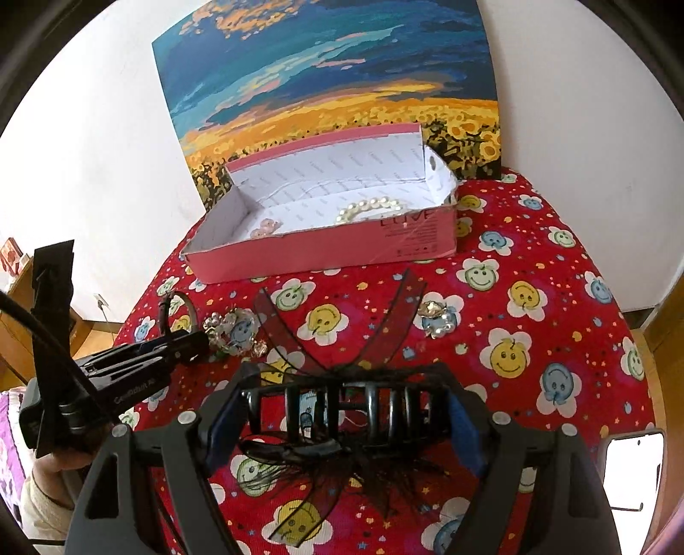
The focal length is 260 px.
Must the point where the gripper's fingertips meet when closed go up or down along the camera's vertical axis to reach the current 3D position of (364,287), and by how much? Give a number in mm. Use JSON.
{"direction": "up", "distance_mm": 43}

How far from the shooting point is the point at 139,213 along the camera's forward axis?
0.502m

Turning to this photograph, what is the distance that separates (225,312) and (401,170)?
27.4 centimetres

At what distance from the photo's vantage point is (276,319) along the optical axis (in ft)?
0.698

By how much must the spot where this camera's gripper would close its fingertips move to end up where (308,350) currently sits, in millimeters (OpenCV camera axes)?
(-26, 3, 57)

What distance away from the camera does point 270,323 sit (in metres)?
0.212

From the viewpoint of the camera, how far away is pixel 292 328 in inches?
8.03

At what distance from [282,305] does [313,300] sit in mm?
28

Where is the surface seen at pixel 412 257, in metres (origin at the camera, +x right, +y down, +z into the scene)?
(0.059, -0.033, 0.219)

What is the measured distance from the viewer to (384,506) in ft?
0.338

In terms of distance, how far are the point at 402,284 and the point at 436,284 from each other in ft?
0.089

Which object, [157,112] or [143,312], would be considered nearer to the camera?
[143,312]

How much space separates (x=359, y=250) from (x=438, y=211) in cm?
7.3

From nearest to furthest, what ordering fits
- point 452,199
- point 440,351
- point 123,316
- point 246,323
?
point 440,351 < point 452,199 < point 246,323 < point 123,316

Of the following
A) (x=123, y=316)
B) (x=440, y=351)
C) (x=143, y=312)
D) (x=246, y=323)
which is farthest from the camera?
(x=123, y=316)

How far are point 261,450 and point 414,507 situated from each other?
87mm

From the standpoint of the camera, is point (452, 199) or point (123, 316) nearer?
point (452, 199)

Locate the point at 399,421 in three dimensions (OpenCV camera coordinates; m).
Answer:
(0.020, 0.044, 0.083)

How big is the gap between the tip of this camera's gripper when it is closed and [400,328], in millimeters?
64

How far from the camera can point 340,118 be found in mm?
291

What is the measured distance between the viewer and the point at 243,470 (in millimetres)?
131

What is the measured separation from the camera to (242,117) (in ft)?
0.979

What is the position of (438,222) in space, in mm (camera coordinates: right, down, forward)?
(75, -58, 192)

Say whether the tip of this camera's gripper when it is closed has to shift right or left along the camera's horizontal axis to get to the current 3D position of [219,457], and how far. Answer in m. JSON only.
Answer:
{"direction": "left", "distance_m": 0.039}

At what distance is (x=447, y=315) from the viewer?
178 millimetres

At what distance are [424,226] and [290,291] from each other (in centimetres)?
12.8
